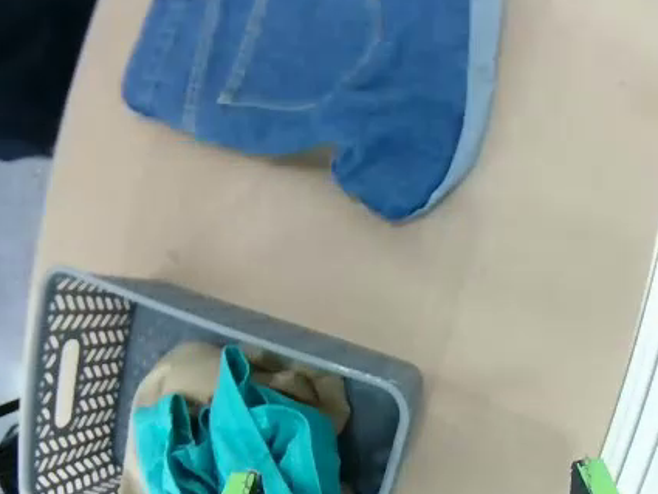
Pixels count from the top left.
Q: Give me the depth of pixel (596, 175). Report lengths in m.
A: 0.404 m
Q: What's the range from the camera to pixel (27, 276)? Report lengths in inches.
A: 65.6 in
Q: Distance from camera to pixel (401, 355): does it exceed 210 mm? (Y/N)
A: Y
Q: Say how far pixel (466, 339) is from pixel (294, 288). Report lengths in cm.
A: 15.0 cm
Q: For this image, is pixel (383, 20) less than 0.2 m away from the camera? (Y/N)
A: N
